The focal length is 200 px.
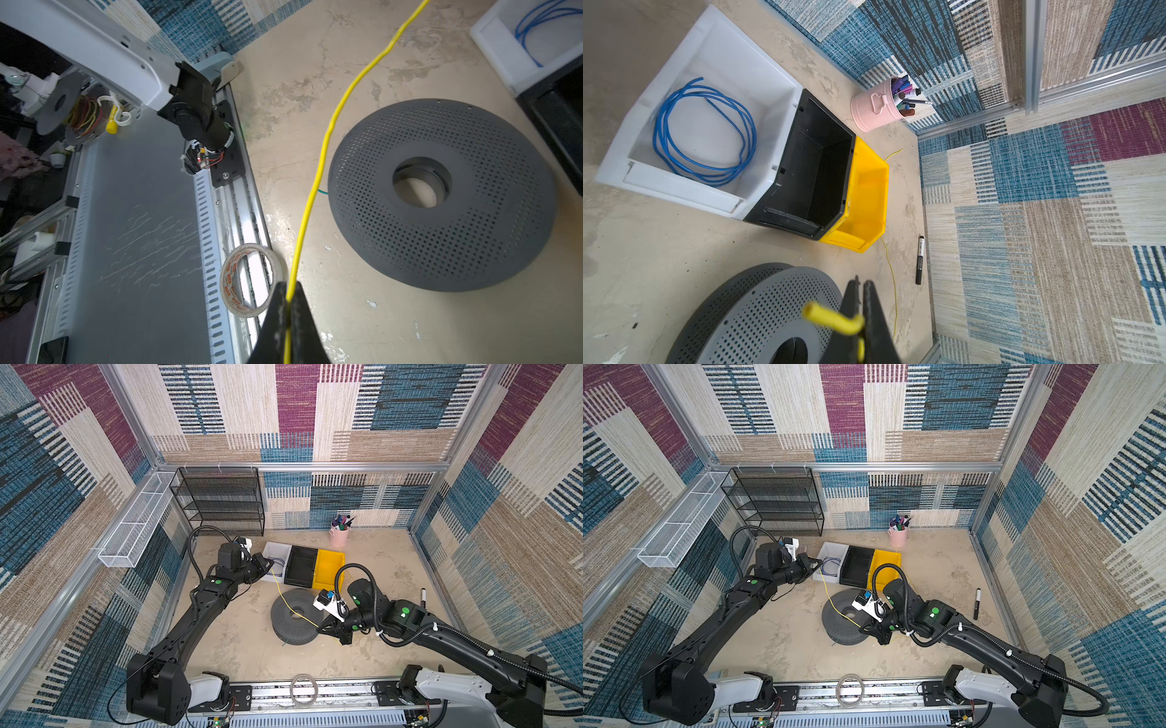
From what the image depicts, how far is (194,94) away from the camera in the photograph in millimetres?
313

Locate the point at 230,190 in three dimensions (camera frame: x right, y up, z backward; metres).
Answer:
(-0.112, -0.018, -0.394)

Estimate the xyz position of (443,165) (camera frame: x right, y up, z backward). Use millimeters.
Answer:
(165, 14, -218)

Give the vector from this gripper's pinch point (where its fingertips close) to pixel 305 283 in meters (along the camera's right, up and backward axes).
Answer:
(0.026, -0.086, -0.194)

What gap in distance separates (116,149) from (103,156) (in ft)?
0.165

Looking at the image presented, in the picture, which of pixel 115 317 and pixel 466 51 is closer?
pixel 466 51

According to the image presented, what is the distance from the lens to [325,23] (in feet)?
1.505

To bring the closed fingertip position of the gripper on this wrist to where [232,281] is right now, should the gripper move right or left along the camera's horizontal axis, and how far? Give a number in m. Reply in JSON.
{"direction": "left", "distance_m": 0.087}

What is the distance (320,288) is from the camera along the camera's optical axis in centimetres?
27.9

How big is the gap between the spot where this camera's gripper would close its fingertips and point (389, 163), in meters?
0.197

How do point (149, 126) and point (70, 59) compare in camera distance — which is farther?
point (149, 126)

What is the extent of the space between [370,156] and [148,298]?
438 millimetres

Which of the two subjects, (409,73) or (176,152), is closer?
(409,73)

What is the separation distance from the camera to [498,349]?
20.4cm

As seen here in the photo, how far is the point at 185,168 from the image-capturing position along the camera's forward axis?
0.455 meters

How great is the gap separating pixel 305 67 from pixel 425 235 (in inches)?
14.65

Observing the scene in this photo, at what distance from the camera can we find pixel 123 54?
24.4 centimetres

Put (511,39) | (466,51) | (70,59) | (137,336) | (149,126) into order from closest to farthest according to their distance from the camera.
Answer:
(70,59) → (511,39) → (466,51) → (137,336) → (149,126)

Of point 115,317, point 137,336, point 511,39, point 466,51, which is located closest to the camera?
point 511,39

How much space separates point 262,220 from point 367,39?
1.253 ft

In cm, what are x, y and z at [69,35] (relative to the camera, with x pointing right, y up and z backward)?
(-23.0, 14.2, -21.5)

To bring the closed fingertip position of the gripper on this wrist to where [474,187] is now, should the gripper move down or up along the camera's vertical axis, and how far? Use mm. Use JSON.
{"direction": "up", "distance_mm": 44}

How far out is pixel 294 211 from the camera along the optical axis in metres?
0.331

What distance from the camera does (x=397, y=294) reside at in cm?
24.7

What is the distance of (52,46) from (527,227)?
48.6 centimetres

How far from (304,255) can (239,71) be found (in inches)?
17.17

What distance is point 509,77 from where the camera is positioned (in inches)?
9.90
